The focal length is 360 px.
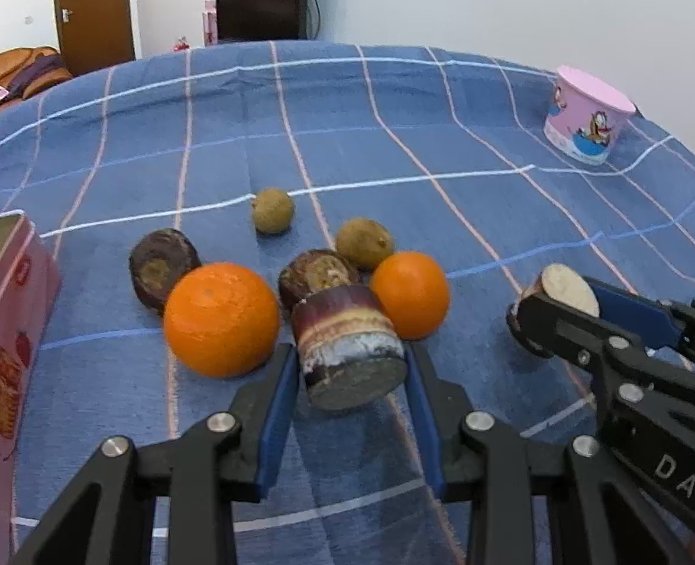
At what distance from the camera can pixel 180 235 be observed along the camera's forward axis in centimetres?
15.6

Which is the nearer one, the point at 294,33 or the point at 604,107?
the point at 604,107

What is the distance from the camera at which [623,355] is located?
7.9 cm

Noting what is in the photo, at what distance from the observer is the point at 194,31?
2.056 metres

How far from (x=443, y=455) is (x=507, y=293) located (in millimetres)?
130

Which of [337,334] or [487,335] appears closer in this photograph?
[337,334]

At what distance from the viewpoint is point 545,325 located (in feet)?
0.391

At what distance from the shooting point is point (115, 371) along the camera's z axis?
0.135 m

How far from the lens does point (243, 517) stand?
103mm

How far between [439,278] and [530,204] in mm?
141

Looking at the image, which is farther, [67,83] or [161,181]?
[67,83]

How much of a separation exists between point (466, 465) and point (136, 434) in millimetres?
121

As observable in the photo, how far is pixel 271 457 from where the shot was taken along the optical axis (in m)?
0.076

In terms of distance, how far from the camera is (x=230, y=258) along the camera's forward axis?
0.611ft

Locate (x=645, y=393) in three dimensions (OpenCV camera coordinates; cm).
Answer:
(7.1, 2.8, 6.1)

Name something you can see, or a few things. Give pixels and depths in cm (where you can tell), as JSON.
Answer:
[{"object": "short purple-brown sugarcane segment", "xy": [348, 349], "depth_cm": 10.3}, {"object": "open pink rectangular tin", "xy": [0, 331]}]

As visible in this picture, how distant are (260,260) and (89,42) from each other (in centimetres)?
429.2

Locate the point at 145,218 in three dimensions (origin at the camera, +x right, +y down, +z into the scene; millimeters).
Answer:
(-131, -40, 205)
